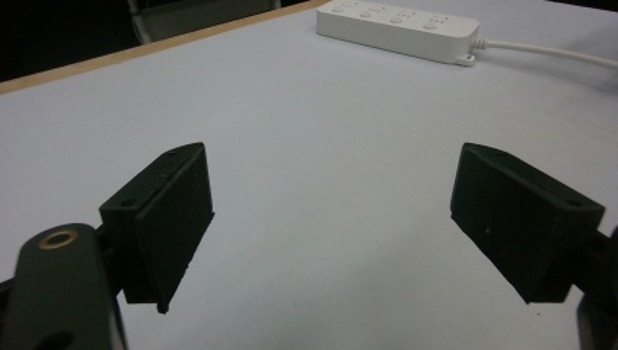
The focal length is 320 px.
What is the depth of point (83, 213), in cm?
22.1
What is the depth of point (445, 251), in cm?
18.4
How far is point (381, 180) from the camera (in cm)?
23.1
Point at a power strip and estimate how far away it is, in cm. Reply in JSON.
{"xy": [427, 35], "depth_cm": 35.8}
